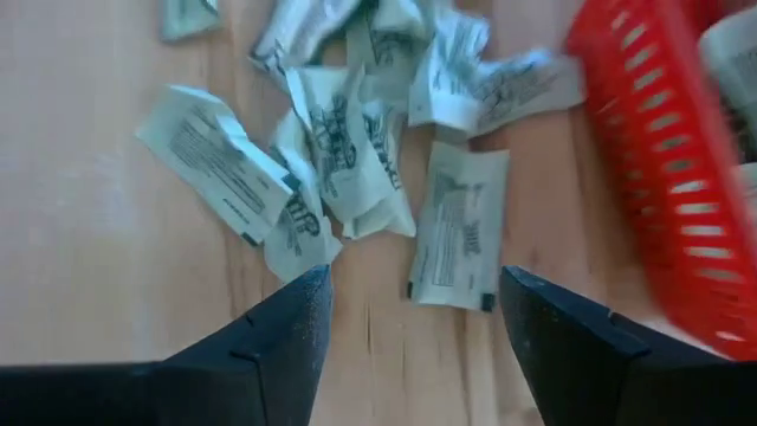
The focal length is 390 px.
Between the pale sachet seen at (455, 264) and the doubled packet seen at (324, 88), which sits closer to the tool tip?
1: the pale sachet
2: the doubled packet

1: the pale sachet

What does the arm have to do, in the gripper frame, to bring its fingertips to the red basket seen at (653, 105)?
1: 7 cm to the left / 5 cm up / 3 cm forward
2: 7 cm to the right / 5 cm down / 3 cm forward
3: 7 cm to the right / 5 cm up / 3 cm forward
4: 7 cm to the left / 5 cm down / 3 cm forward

3: 7 cm to the right / 5 cm up / 3 cm forward

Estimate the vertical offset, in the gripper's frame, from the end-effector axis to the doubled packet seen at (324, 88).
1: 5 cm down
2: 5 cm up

2: 5 cm up

